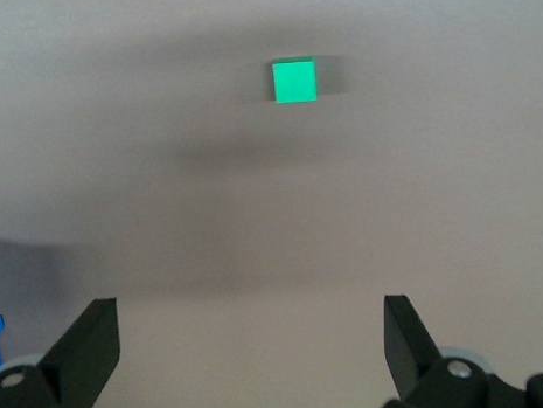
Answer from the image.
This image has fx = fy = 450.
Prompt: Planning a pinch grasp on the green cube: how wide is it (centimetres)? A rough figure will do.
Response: It's about 4 centimetres across.

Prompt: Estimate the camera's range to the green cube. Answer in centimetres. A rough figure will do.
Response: The camera is 40 centimetres from the green cube.

